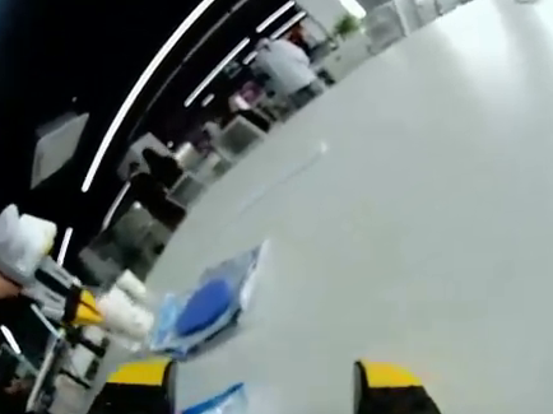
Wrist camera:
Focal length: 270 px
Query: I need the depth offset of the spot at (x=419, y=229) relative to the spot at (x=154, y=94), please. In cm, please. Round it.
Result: -397
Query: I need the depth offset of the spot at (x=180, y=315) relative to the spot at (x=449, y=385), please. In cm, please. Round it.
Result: 25
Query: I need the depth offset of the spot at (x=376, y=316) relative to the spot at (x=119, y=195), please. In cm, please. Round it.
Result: -420
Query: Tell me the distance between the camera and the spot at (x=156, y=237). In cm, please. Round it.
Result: 427
